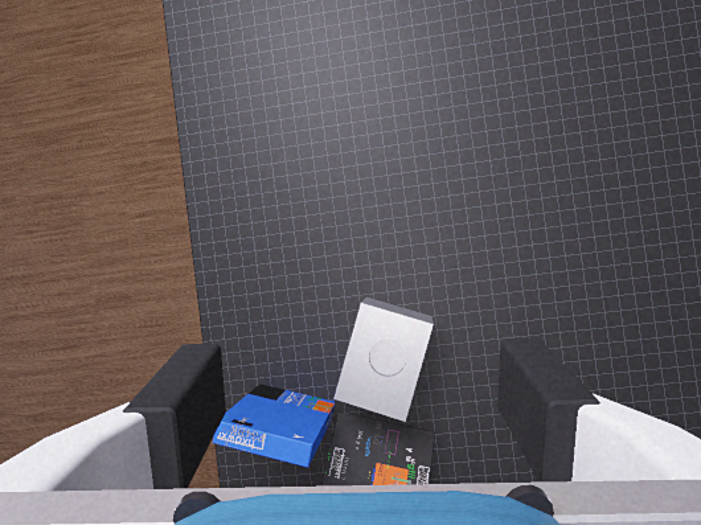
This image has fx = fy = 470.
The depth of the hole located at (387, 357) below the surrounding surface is 0.005m.
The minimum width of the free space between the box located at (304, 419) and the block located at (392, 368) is 0.017m.
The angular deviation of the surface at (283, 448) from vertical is 90 deg.
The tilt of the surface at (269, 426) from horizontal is 89 deg.
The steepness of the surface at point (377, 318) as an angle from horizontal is 0 deg.
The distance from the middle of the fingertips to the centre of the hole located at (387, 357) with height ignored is 0.052m.
